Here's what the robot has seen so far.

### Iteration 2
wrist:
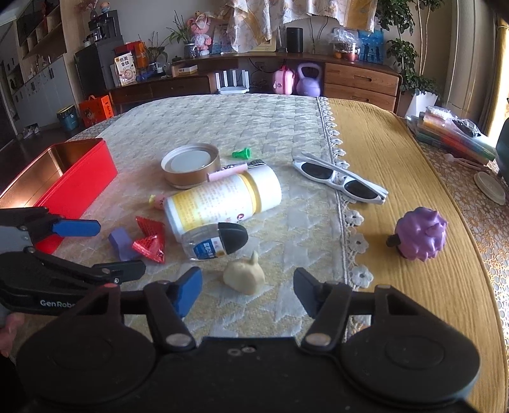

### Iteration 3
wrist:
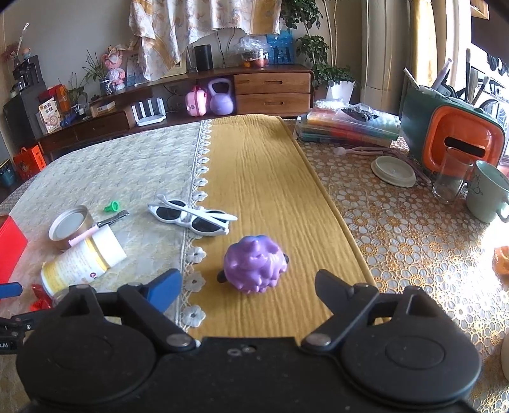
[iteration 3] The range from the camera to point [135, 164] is 42 cm.
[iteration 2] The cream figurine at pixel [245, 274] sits 16 cm from the camera.
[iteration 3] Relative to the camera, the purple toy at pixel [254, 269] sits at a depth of 18 cm.
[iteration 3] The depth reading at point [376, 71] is 120 cm.
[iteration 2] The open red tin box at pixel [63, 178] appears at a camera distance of 22 cm.
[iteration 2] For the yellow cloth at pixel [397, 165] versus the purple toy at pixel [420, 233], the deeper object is the yellow cloth.
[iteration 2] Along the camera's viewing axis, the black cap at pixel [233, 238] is 19 cm out.
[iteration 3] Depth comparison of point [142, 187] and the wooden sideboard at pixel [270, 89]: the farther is the wooden sideboard at pixel [270, 89].
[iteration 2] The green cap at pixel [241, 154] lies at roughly 32 cm from the camera.
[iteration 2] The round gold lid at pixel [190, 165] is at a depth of 28 cm.
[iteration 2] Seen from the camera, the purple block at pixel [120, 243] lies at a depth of 20 cm.
